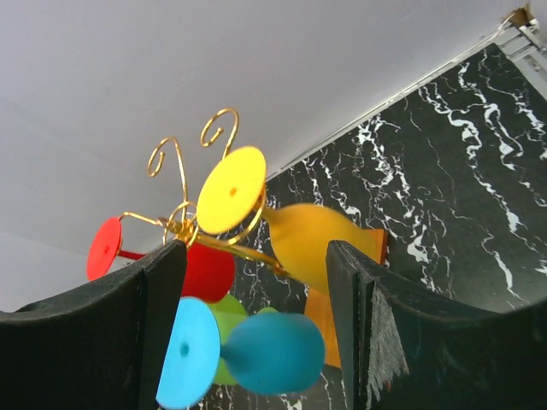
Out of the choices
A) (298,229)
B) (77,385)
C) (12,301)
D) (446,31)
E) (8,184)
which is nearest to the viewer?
(77,385)

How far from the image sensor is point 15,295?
83.9 cm

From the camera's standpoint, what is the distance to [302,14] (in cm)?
52.6

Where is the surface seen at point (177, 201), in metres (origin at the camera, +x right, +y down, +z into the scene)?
(-0.250, -0.018, 0.867)

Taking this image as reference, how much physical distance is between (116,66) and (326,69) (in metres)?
0.367

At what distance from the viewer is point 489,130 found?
1.630 feet

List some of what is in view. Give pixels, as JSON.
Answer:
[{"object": "yellow glass", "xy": [319, 243]}, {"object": "wire", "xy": [177, 224]}]

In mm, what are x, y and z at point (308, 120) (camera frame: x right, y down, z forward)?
(72, -183, 696)

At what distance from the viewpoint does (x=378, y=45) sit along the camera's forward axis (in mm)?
579

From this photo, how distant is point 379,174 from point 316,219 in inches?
13.13

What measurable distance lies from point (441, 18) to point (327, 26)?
7.49 inches

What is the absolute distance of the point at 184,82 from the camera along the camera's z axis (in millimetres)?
604

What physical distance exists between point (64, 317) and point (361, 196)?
0.570m

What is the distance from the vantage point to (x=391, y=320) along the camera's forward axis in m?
0.075

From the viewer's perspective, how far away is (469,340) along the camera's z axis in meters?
0.049

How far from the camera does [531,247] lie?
1.334 ft

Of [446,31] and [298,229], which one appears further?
[446,31]

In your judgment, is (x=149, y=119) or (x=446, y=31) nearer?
(x=446, y=31)
